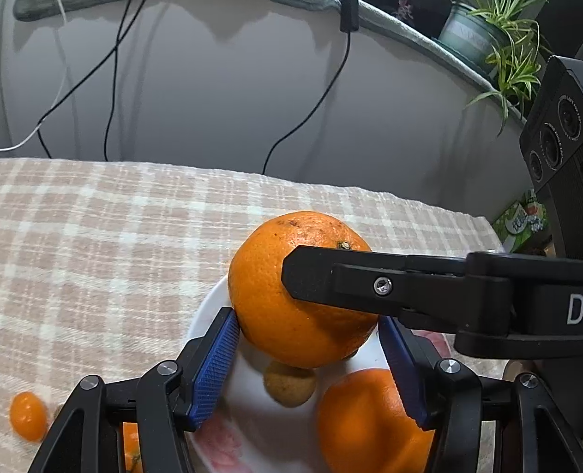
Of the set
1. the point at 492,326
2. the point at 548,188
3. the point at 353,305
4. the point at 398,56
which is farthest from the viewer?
the point at 398,56

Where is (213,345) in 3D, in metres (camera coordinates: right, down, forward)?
(-0.027, 0.038, 0.091)

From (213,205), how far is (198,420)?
189 millimetres

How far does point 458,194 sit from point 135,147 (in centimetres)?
67.9

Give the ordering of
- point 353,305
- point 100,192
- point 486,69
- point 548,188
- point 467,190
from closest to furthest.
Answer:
point 353,305 → point 548,188 → point 100,192 → point 486,69 → point 467,190

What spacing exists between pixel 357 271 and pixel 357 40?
14.08 inches

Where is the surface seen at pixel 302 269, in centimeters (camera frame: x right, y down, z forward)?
(0.4, 1.1, 9.4)

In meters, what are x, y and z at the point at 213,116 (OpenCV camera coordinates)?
(-0.113, -0.169, 0.368)

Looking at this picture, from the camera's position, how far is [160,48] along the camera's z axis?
271 millimetres

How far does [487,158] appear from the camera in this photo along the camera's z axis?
0.508m

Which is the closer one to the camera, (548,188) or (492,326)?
(492,326)

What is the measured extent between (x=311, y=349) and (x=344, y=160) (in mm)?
416

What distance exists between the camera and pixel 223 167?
0.443 m

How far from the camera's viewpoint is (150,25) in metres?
0.242

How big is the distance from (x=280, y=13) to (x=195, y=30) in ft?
0.343

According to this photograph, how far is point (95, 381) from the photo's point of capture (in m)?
0.063

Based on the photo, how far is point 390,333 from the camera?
9.7 cm

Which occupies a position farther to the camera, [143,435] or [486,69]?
[486,69]

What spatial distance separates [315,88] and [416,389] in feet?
1.266

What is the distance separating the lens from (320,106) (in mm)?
385

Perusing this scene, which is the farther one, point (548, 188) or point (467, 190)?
point (467, 190)

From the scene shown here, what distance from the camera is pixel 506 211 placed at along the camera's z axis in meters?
0.676

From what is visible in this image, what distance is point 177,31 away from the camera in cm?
25.8
